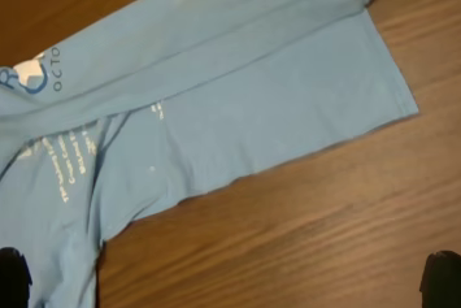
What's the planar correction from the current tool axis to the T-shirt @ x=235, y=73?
9 mm right, then 81 mm down
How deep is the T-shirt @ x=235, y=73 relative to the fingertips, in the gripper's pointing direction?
382 mm
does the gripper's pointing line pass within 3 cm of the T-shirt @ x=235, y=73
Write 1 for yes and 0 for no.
0
